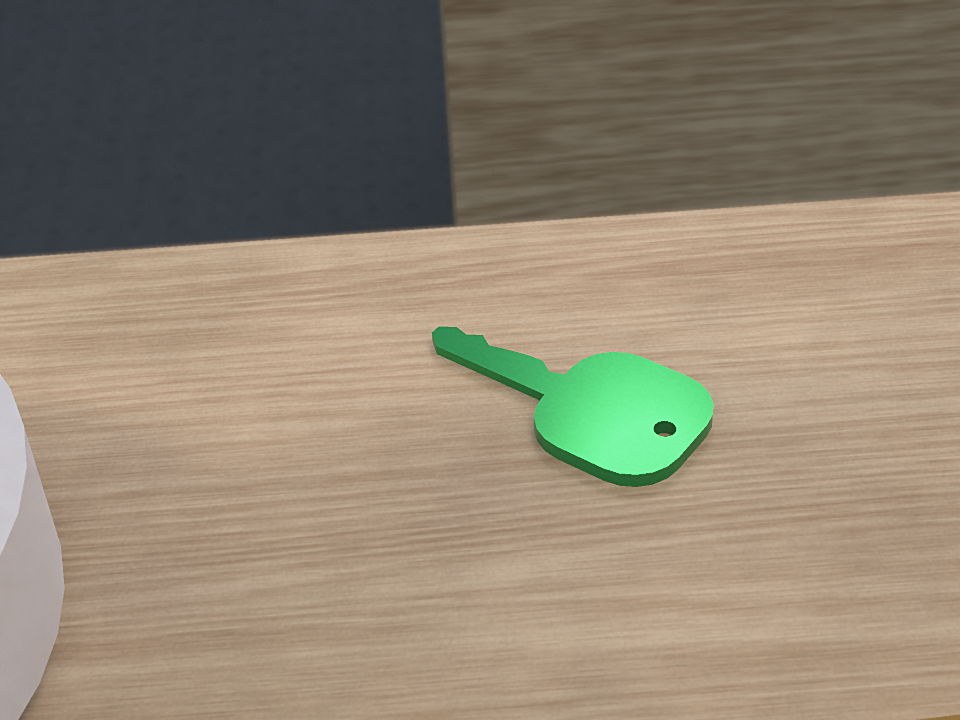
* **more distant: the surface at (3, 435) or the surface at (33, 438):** the surface at (33, 438)
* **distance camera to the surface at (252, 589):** 10.4 inches
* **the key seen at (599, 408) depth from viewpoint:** 11.4 inches
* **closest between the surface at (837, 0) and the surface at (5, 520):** the surface at (5, 520)
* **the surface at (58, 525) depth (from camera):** 10.9 inches
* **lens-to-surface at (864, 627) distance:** 10.0 inches
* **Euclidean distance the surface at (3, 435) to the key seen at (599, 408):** 4.0 inches
